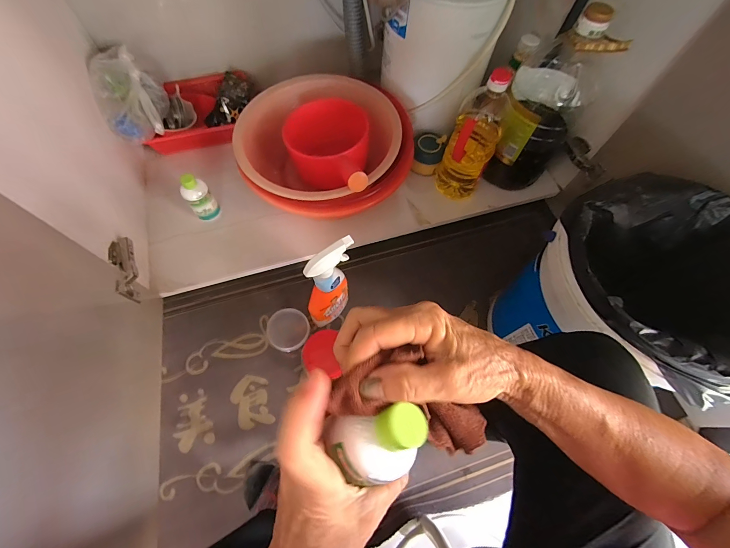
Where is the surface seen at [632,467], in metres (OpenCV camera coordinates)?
(0.183, 0.133, 0.220)

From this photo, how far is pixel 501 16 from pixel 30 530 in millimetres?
954

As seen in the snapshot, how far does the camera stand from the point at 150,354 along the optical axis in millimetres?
577

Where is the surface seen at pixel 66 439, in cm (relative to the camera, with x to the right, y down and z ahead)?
(-33.9, 18.7, 36.4)

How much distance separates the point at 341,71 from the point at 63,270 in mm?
796

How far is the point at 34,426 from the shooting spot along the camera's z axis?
335 mm

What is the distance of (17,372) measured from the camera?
1.100 feet

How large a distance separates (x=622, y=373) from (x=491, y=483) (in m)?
0.41

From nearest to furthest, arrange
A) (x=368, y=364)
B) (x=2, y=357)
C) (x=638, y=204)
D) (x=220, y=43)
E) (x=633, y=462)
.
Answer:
1. (x=368, y=364)
2. (x=633, y=462)
3. (x=2, y=357)
4. (x=638, y=204)
5. (x=220, y=43)

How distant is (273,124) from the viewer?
696 mm

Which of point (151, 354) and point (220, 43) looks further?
point (220, 43)

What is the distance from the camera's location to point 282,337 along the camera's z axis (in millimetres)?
656

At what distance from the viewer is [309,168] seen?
64.1cm

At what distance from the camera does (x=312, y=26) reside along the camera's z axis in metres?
0.83

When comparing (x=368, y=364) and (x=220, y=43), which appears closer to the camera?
(x=368, y=364)

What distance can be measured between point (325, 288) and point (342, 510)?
0.40m

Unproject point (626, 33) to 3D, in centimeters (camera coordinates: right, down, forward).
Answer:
(47.1, -43.4, 57.9)

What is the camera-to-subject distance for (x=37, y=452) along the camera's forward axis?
33.1 centimetres

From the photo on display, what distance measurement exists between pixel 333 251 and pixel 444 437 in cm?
34.1

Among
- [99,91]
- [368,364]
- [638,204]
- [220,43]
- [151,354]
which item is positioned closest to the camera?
[368,364]

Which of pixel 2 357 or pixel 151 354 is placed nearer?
pixel 2 357

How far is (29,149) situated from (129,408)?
0.40 meters

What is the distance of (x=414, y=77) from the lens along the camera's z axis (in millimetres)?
669
